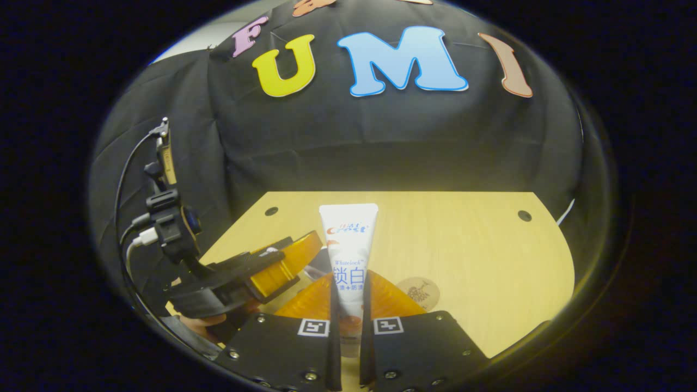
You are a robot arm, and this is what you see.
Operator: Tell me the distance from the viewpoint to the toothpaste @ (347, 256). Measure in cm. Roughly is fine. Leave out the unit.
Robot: 12
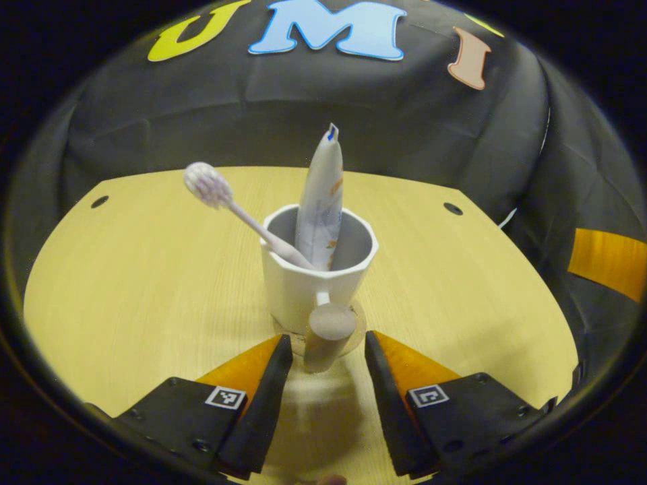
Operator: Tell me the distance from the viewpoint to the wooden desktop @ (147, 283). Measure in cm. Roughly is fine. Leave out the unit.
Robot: 21
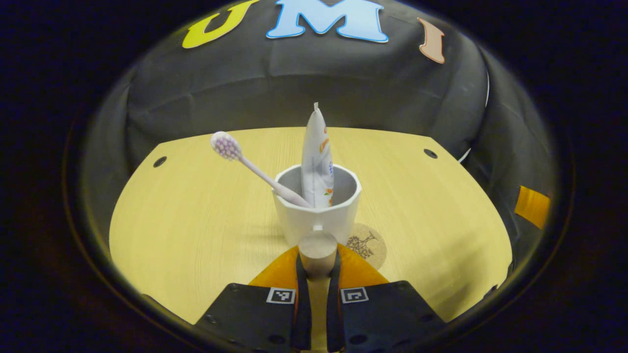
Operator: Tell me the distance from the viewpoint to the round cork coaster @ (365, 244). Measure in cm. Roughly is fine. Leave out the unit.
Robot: 22
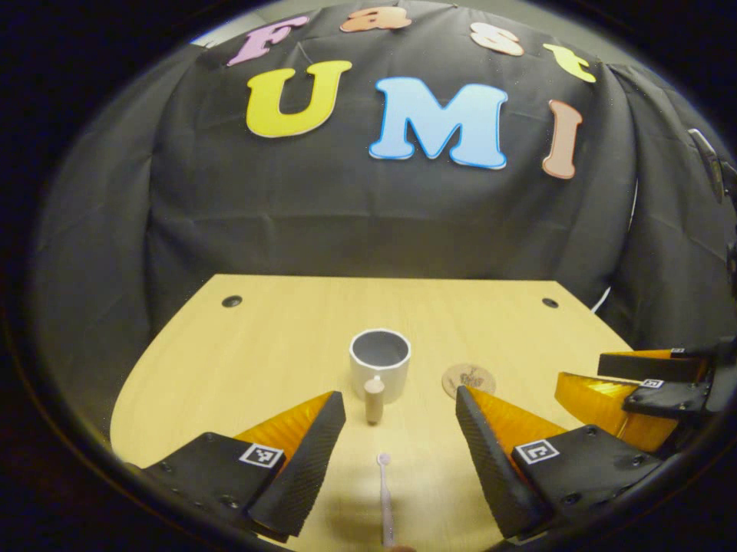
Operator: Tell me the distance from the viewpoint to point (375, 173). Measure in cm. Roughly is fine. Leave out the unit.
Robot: 61
